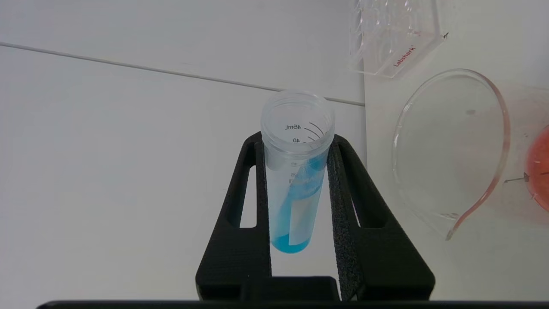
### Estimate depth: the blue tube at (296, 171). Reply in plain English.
Depth: 119 millimeters.

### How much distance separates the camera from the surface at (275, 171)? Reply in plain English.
It's 124 millimeters away.

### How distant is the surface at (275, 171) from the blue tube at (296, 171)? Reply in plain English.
I'd say 10 millimeters.

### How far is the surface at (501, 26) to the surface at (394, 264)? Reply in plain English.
284 millimeters or so.

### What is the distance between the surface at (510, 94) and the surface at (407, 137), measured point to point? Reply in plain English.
It's about 128 millimeters.

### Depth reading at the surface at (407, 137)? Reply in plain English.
354 millimeters, roughly.

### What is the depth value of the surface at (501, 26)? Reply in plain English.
Roughly 245 millimeters.

